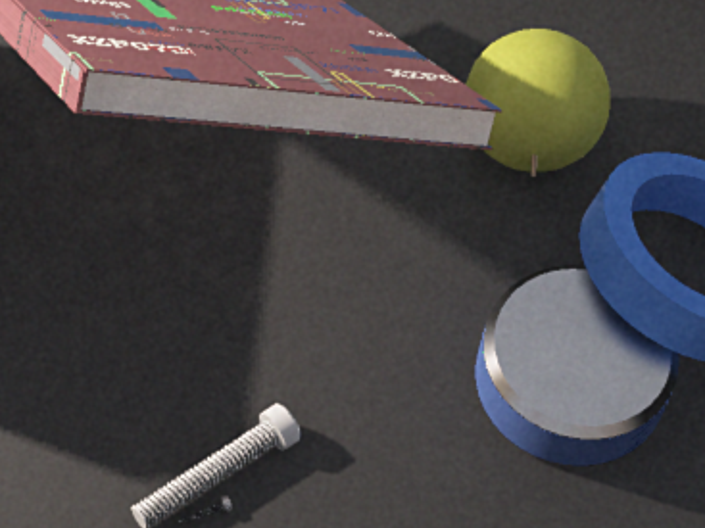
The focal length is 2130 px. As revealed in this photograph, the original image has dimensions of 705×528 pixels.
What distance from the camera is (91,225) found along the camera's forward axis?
3.177 feet

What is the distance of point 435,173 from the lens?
1.00 meters

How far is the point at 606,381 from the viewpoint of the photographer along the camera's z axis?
90.8 cm

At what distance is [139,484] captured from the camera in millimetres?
904

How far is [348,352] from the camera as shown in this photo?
0.94m

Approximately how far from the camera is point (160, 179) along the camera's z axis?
98.4cm
